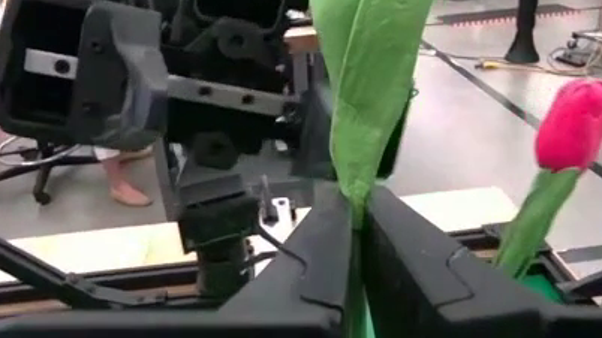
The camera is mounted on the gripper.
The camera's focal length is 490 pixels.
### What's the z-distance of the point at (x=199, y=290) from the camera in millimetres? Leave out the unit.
559

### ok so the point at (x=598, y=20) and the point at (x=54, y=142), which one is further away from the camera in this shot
point at (x=598, y=20)

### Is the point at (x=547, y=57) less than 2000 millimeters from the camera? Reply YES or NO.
NO

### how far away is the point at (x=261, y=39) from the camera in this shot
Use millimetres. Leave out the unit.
231

